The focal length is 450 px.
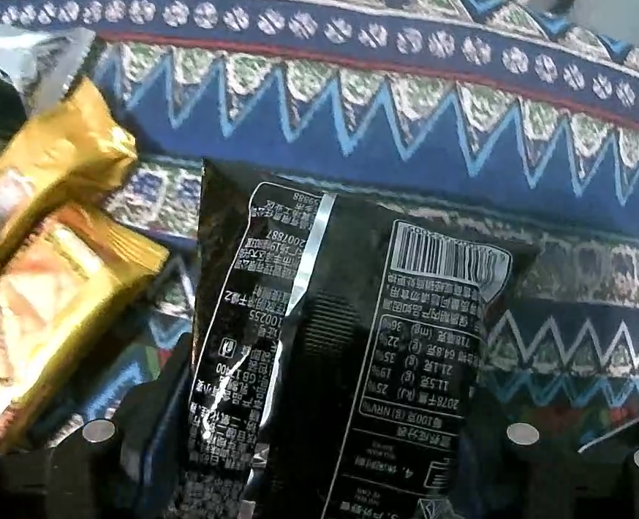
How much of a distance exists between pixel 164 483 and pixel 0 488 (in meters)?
0.032

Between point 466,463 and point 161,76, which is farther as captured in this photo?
point 161,76

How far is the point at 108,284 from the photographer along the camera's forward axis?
0.428 feet

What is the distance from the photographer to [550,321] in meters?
0.157

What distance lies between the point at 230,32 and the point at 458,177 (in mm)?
108

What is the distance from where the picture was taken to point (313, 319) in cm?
9.0

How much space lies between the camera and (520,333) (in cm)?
15.7

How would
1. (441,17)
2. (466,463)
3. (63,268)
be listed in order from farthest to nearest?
(441,17)
(63,268)
(466,463)

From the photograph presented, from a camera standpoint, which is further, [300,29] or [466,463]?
[300,29]

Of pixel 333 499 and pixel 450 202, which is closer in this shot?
pixel 333 499

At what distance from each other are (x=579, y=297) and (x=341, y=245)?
0.387 ft

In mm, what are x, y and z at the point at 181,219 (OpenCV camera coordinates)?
(-51, -15, 162)

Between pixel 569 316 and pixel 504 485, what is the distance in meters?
0.111

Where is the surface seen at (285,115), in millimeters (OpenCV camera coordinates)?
(-13, -55, 166)

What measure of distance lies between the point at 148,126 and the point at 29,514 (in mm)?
148

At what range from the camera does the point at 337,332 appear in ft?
0.293

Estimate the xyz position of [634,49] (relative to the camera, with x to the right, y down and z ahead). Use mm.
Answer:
(151, -97, 158)

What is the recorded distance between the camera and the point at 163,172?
0.542ft

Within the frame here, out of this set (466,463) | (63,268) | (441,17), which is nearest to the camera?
(466,463)

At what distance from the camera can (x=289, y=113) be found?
0.166 meters

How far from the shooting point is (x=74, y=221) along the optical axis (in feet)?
0.461

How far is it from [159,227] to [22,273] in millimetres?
55

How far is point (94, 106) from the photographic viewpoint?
0.501 feet
